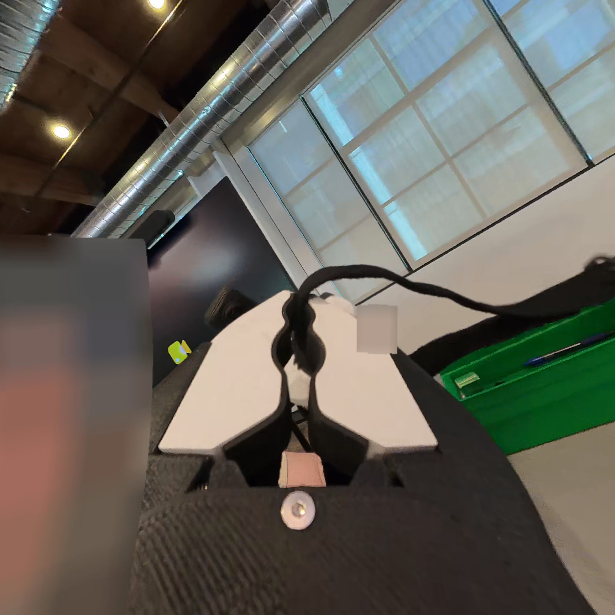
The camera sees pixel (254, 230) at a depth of 1.56 m.
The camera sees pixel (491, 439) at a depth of 0.07 m.
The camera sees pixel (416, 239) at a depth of 2.77 m.
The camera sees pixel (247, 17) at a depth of 2.41 m.
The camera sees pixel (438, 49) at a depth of 2.47 m.
